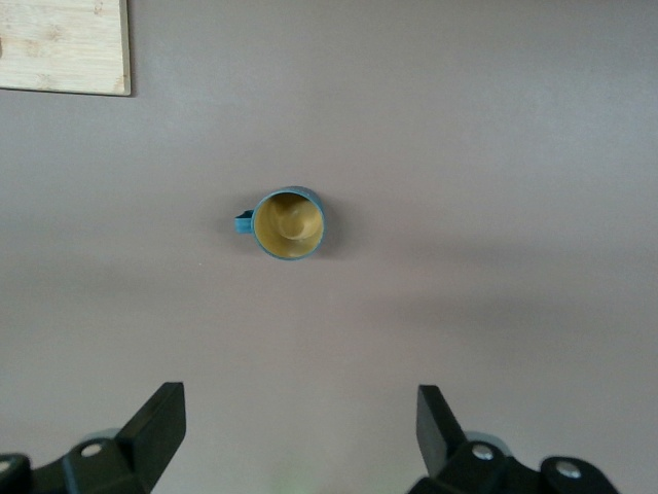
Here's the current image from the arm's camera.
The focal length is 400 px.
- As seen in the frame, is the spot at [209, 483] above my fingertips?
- no
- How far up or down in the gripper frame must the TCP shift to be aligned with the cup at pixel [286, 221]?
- 2.0 inches up
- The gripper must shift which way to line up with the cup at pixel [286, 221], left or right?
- left
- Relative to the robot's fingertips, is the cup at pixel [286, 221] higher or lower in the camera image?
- higher
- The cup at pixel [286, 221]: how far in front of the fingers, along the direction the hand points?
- 15.3 inches
